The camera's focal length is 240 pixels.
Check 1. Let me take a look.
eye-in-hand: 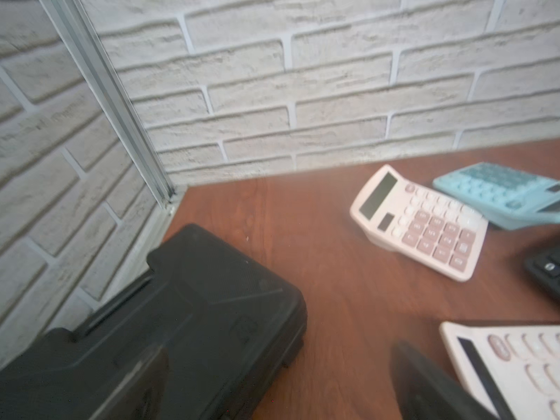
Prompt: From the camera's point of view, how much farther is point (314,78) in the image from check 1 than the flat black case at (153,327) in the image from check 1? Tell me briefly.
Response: 21.7 centimeters, approximately.

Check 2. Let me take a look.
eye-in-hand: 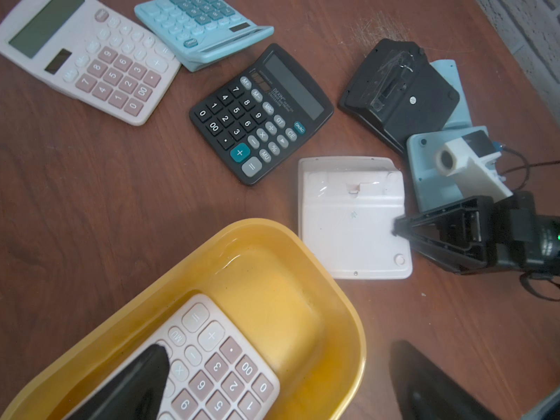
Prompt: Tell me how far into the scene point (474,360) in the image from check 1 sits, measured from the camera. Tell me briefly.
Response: Looks like 18.5 centimeters.

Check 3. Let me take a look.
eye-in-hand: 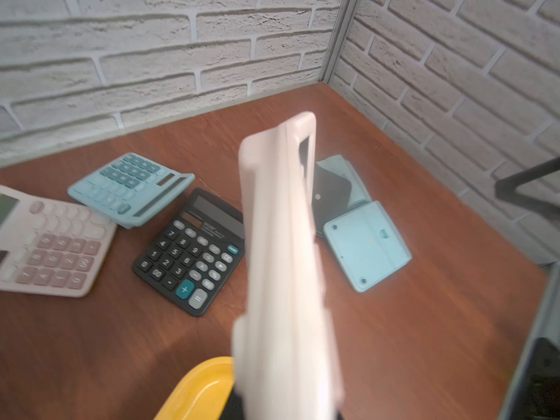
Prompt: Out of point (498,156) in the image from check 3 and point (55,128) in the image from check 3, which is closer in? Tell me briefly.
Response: Should be point (55,128) in the image from check 3.

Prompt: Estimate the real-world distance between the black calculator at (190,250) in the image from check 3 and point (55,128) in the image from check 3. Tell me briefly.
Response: Just about 35.0 centimeters.

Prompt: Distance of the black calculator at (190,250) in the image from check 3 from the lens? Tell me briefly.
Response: Roughly 33.5 centimeters.

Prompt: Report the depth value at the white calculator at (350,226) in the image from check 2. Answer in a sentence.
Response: The depth is 26.0 centimeters.

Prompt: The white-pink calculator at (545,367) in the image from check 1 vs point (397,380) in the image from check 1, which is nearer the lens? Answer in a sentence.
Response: Point (397,380) in the image from check 1 is closest.

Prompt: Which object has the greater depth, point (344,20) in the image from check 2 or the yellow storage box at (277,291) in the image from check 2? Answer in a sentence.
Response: It would be point (344,20) in the image from check 2.

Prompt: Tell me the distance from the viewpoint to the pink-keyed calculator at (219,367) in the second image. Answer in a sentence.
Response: I'd estimate 20.3 centimeters.

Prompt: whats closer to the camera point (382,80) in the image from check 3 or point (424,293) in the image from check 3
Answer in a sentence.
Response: Point (424,293) in the image from check 3 is nearer.

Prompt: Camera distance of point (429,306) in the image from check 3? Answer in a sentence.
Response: Point (429,306) in the image from check 3 sits about 39.0 centimeters away.

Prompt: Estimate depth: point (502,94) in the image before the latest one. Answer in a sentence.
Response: I'd say 44.0 centimeters.

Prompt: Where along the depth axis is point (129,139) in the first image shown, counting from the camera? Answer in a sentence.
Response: The camera is 42.5 centimeters from point (129,139) in the first image shown.

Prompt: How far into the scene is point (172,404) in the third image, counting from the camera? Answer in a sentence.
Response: That's 21.1 centimeters.

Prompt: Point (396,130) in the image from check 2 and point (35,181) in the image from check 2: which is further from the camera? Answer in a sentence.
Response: I think point (396,130) in the image from check 2.

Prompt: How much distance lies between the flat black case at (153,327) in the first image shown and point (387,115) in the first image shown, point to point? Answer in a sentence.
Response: I get 49.1 centimeters.

